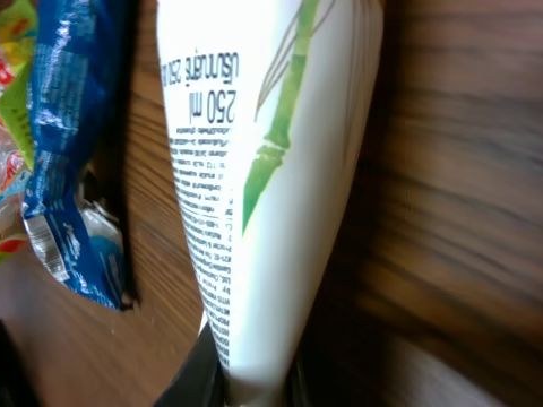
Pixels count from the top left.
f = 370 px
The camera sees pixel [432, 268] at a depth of 9.2 centimeters.
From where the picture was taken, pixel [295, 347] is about 7.2 centimeters away.
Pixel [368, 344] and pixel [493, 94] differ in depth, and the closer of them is pixel [493, 94].
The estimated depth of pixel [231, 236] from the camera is 6.5 centimeters.
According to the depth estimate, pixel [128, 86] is 17.4 centimeters from the camera.
